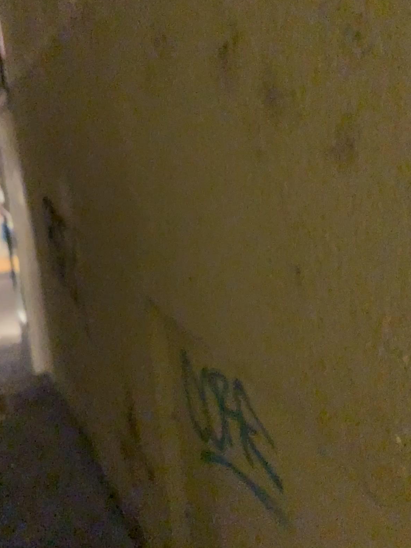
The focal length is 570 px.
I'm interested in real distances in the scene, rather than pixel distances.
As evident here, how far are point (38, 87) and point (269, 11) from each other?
2.83 m

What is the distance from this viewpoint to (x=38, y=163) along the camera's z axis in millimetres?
4191

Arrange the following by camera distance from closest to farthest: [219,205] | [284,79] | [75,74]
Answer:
[284,79] → [219,205] → [75,74]

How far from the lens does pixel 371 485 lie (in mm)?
1147

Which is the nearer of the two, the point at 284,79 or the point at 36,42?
the point at 284,79

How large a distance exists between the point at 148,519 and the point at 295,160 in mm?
2330

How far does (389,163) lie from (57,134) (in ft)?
8.95

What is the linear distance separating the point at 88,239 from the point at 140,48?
4.56 ft

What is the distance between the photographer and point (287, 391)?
4.36ft

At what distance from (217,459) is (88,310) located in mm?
1625

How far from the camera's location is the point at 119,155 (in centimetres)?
213

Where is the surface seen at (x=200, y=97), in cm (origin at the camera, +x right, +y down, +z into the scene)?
(-1, -45, 142)

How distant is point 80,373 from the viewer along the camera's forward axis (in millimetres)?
4099

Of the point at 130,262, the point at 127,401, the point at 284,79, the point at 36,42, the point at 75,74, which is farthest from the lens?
the point at 36,42

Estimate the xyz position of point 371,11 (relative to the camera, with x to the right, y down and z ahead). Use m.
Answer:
(0.25, -0.39, 0.83)

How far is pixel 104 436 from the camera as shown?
357 cm

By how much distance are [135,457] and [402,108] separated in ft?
8.37

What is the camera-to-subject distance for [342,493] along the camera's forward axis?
128 centimetres

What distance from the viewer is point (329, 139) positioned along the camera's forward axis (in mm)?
981

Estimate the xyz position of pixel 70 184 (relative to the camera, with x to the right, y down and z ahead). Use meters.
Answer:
(-0.76, -0.50, 3.14)

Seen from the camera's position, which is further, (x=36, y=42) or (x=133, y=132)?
(x=36, y=42)

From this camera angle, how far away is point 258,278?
1.32 m
